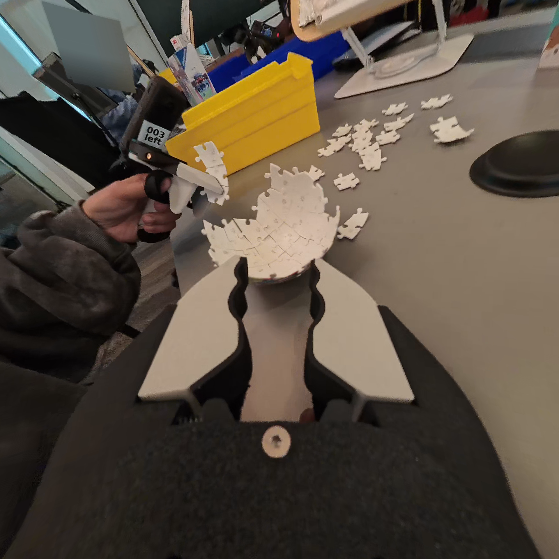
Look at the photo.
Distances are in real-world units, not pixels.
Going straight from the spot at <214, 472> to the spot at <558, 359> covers 18.7 cm.
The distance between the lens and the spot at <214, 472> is 4.5 cm.
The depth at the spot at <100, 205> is 29.5 cm.
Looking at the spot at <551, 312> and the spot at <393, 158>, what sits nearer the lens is the spot at <551, 312>.
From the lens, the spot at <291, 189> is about 22.3 cm away.
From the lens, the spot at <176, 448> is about 4.8 cm away.
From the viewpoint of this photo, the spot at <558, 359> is 13.0 cm away.
